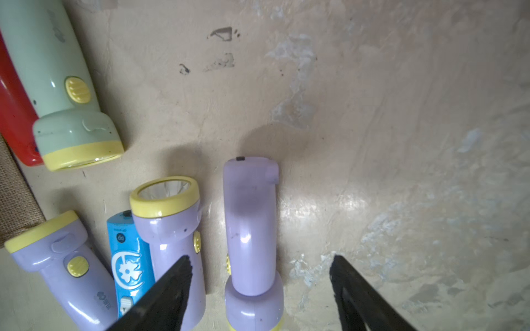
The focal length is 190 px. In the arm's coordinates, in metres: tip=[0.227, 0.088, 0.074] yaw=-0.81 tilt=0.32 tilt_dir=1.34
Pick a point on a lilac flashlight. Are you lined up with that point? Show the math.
Lilac flashlight: pixel (164, 200)
Going straight down, the gripper lands at: (271, 237)
Offset right in the picture ≈ -0.068 m
Offset up in the picture ≈ 0.022 m
Picture right, in the arm's axes = (cos(yaw), sin(yaw)) = (cos(-0.81), sin(-0.81)) = (0.689, -0.724)
Picture up, in the arm's axes = (-sin(yaw), cos(yaw)) = (0.724, 0.689)
Move = offset right · picture right + offset up · picture up = -0.068 · (0.689, -0.724) + 0.022 · (0.724, 0.689) = (-0.031, 0.064) m
Target = tip + move = (0.227, 0.088) + (-0.031, 0.064) = (0.196, 0.152) m
Length of the move = √((-0.031)² + 0.064²) = 0.071 m
Lined up (within 0.02 m)? 0.071 ≥ 0.02, so no
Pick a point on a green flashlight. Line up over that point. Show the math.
Green flashlight: pixel (78, 140)
Going straight down, the gripper lands at: (271, 237)
Offset right in the picture ≈ -0.129 m
Offset up in the picture ≈ 0.058 m
Picture right, in the arm's axes = (cos(yaw), sin(yaw)) = (cos(-0.81), sin(-0.81)) = (0.689, -0.724)
Picture up, in the arm's axes = (-sin(yaw), cos(yaw)) = (0.724, 0.689)
Move = offset right · picture right + offset up · picture up = -0.129 · (0.689, -0.724) + 0.058 · (0.724, 0.689) = (-0.047, 0.133) m
Target = tip + move = (0.227, 0.088) + (-0.047, 0.133) = (0.180, 0.221) m
Length of the move = √((-0.047)² + 0.133²) = 0.141 m
Lined up to begin with (within 0.02 m)? 0.141 ≥ 0.02, so no
